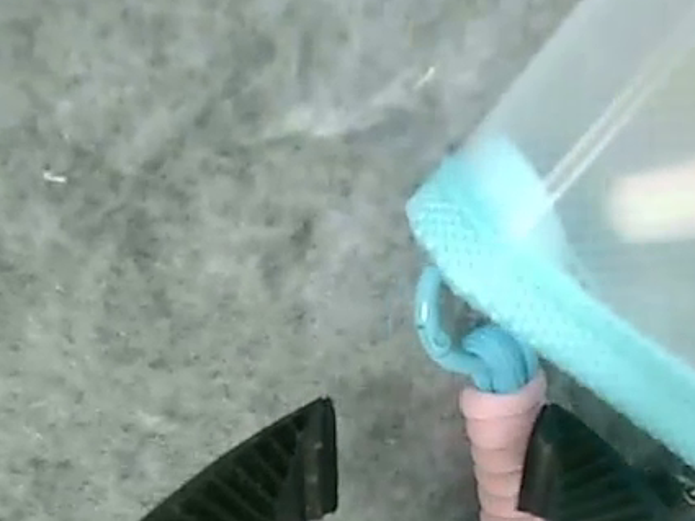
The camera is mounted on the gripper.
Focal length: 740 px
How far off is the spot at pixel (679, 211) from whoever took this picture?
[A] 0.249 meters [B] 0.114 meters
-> B
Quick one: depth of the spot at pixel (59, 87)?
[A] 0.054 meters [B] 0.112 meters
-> B
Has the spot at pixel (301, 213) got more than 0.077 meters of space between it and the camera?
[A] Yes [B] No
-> A
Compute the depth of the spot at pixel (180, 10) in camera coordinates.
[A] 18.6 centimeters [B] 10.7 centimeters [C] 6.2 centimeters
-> B
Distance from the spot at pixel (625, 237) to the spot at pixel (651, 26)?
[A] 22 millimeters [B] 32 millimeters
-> B
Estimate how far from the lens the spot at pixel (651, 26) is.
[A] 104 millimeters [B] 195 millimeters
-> A
